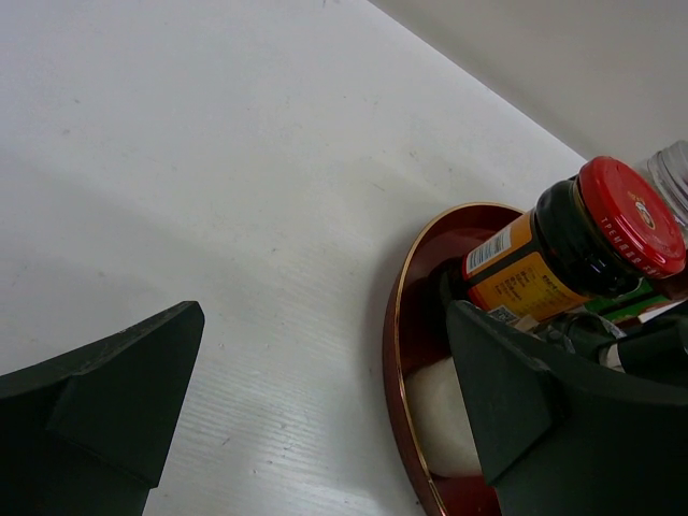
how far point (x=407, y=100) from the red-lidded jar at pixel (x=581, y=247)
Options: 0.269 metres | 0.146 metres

0.269 metres

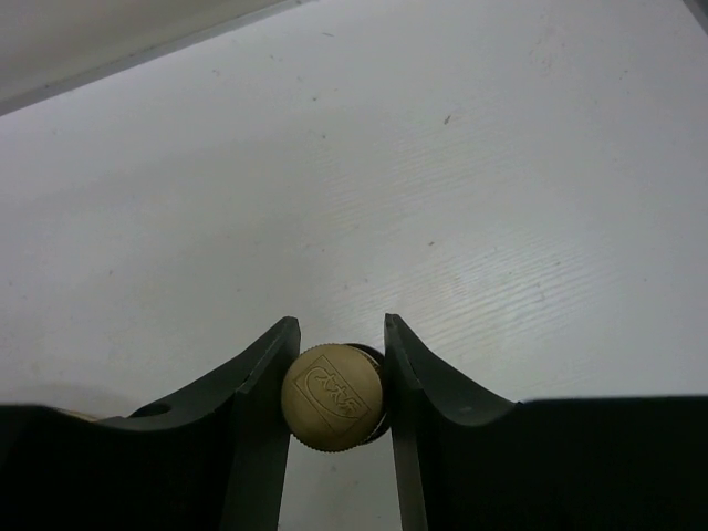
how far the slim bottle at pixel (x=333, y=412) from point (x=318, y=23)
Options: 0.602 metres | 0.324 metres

0.324 metres

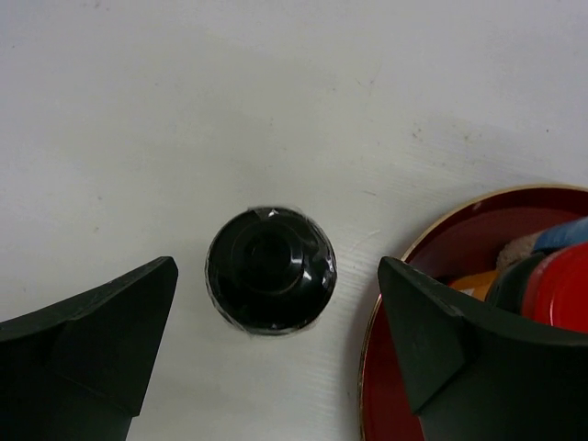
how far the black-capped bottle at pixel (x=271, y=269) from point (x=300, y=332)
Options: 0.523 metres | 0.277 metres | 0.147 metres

0.147 metres

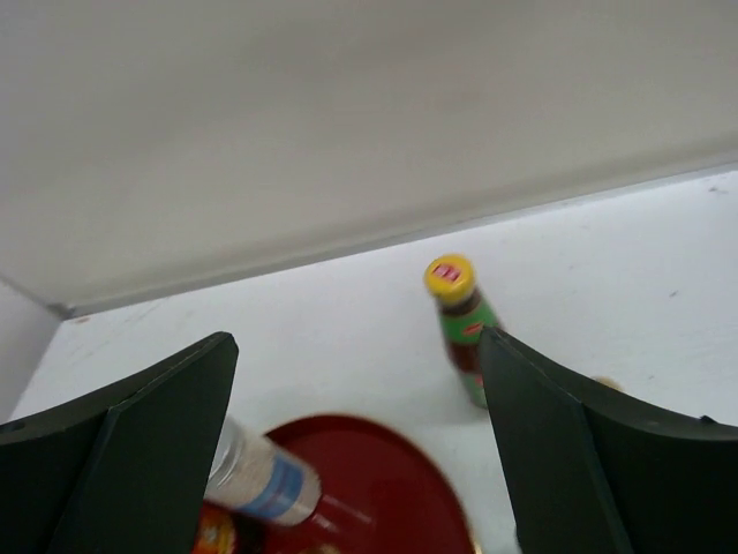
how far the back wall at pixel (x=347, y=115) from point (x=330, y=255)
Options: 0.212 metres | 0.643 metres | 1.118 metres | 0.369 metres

0.212 metres

